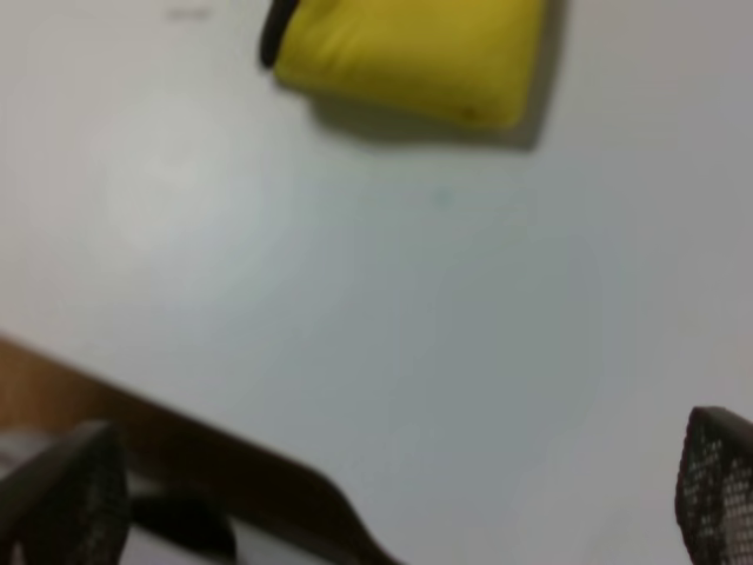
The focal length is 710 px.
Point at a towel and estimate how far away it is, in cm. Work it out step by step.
Pixel: (412, 53)
Edges: (261, 64), (535, 64)
Apparent size = 535 - 261 = 274 px
Actual size: about 15.9 cm
Distance = focal length * actual size / apparent size = 710 * 15.9 / 274 = 41.2 cm
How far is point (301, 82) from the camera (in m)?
0.402
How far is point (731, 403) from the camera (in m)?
0.364
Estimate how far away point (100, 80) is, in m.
0.445
